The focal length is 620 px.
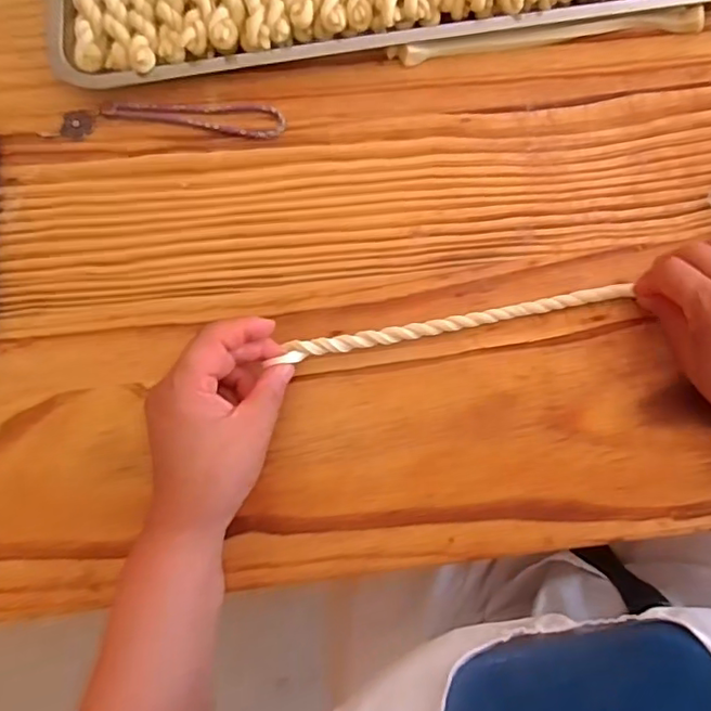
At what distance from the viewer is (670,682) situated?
247mm

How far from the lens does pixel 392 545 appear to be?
0.375 metres

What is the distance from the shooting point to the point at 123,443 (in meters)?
0.420

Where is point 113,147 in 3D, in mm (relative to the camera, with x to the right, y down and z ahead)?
(-164, -148, 462)

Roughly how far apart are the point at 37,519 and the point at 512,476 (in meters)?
0.285

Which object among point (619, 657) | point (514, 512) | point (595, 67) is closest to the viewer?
point (619, 657)

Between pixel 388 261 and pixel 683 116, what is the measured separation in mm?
231

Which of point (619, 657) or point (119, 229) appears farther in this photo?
point (119, 229)

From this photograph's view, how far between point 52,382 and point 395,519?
23.4 cm

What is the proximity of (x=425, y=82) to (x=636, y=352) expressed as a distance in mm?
240

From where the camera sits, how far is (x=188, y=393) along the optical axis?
347 mm

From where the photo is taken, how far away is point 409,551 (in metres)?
0.372

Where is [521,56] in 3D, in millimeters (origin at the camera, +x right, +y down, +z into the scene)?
(122, -215, 421)

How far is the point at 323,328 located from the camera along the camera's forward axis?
0.407 m

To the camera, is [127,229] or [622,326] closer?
[622,326]

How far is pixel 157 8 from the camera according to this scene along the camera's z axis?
45.0 centimetres

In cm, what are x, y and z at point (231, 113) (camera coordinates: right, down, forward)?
(-8.3, -17.2, 44.9)

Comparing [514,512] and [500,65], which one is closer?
[514,512]

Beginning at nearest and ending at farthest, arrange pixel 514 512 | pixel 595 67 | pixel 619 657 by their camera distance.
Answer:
pixel 619 657 → pixel 514 512 → pixel 595 67

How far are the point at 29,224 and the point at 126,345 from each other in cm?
11.3

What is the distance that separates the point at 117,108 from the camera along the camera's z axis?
46.3 cm

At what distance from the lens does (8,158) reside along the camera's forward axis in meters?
0.466

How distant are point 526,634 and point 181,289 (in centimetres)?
29.6
